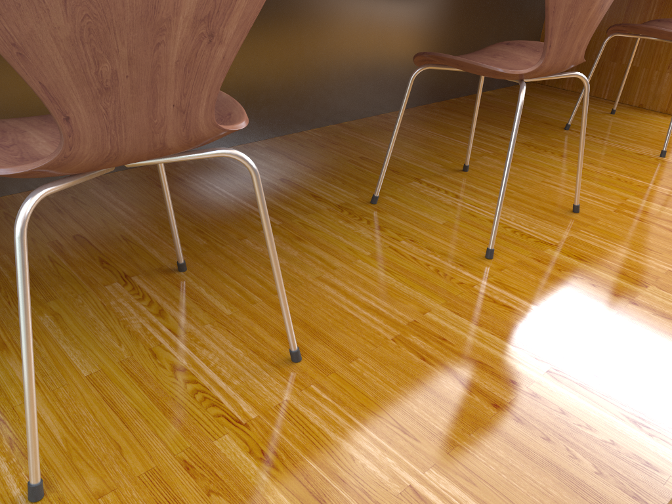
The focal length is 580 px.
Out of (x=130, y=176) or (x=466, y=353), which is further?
(x=130, y=176)

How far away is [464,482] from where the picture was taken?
766 millimetres

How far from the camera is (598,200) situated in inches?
64.6

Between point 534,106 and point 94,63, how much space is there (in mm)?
2286

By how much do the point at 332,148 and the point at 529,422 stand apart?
1218 mm

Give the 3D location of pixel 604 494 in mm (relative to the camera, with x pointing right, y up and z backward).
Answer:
(352, -318, -763)

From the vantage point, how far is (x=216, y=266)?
1204mm

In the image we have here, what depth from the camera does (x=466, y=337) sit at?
1.04m

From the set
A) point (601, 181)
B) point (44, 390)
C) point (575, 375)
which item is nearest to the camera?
point (44, 390)

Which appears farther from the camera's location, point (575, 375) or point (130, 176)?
point (130, 176)

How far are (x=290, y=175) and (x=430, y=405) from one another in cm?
94

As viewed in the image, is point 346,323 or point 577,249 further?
point 577,249

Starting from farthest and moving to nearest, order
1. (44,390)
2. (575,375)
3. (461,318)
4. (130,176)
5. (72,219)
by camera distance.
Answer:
(130,176)
(72,219)
(461,318)
(575,375)
(44,390)

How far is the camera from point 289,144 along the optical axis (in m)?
1.90

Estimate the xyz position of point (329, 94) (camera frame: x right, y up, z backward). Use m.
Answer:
(-0.02, 0.55, -2.05)

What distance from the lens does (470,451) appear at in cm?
81

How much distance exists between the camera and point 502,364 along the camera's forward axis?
0.98m

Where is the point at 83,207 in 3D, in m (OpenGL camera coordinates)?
(-0.61, 0.11, -1.41)

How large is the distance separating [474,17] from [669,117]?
3.11 ft

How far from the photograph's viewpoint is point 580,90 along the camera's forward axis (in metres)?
2.79

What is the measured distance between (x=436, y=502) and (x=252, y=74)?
1.42 meters

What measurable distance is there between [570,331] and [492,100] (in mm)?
1734

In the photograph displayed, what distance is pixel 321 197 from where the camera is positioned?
1541mm
